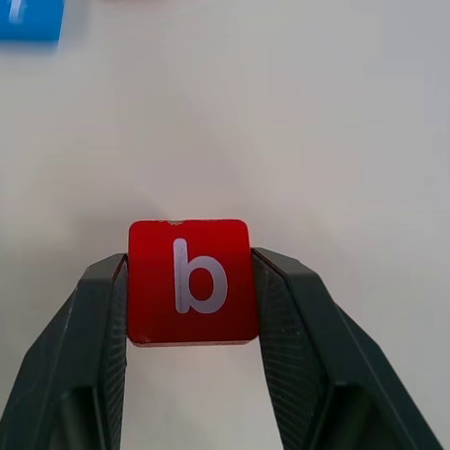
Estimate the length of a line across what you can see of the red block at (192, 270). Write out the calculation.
Actual size ≈ 3.1 cm
Edges: (192, 220), (192, 343)
Size in pixels = 343 - 220 = 123 px
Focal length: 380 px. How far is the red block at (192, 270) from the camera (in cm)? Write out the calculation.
Distance = focal length · actual size / size in pixels = 380 · 3.1 / 123 = 9.6 cm
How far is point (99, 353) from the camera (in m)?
0.062
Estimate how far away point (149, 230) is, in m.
0.099
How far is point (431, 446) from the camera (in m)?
0.055
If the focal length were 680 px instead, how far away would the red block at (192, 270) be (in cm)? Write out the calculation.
Distance = focal length · actual size / size in pixels = 680 · 3.1 / 123 = 17.1 cm
